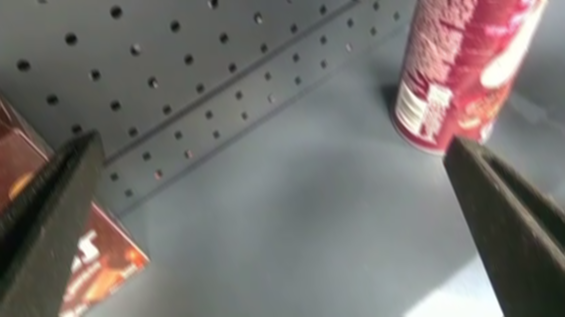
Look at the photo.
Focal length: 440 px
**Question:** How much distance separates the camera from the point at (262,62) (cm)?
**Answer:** 29.6

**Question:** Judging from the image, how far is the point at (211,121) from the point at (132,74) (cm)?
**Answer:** 7.6

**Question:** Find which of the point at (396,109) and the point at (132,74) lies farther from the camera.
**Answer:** point at (396,109)

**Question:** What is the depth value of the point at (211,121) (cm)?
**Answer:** 30.0

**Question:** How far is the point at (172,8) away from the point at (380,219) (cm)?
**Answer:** 17.5

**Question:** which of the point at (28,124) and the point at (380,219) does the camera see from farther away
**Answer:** point at (380,219)

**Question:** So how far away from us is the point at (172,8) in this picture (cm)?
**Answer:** 22.5

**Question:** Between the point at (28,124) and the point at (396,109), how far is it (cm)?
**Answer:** 22.9

